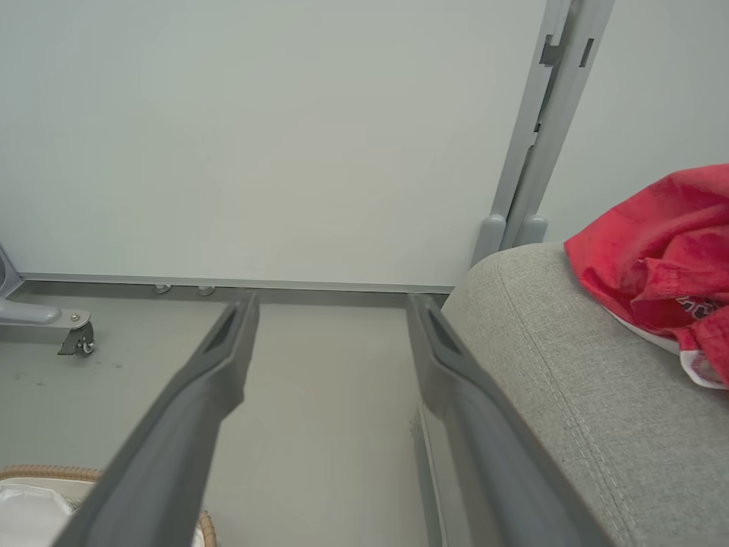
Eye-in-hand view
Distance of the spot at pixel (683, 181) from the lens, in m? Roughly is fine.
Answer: 0.28 m
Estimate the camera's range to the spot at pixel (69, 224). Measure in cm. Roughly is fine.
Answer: 63 cm
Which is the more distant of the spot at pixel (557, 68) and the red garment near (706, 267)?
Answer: the spot at pixel (557, 68)
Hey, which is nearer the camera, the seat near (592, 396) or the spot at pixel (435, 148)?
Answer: the seat near (592, 396)
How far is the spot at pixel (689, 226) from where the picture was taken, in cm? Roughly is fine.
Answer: 26 cm
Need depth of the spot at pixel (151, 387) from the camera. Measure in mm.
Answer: 605 mm
